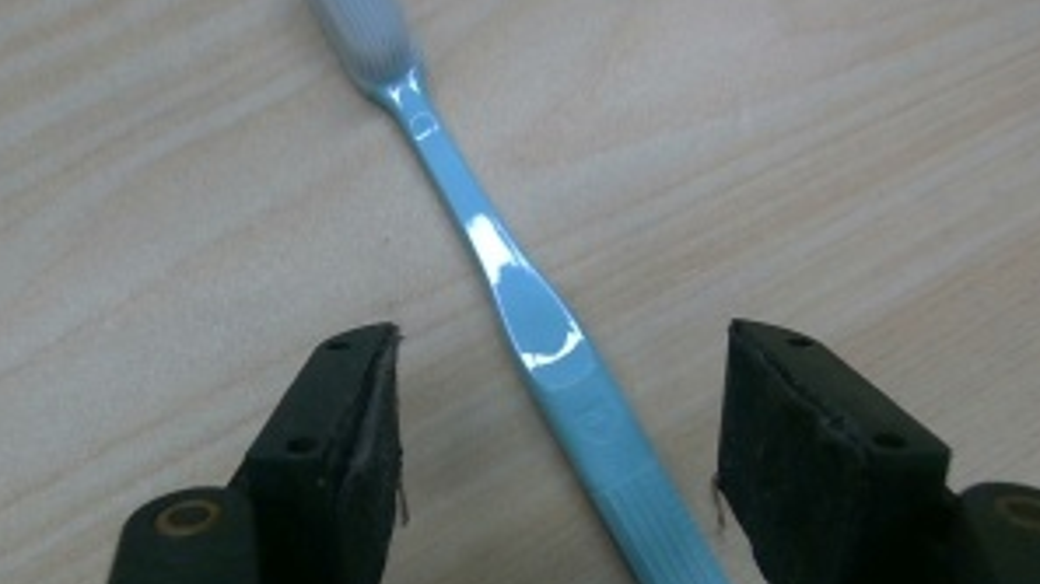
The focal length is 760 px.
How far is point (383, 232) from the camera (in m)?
0.128
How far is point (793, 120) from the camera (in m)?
0.135
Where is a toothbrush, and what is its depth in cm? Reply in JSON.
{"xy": [358, 8], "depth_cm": 12.3}
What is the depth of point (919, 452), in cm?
6.8
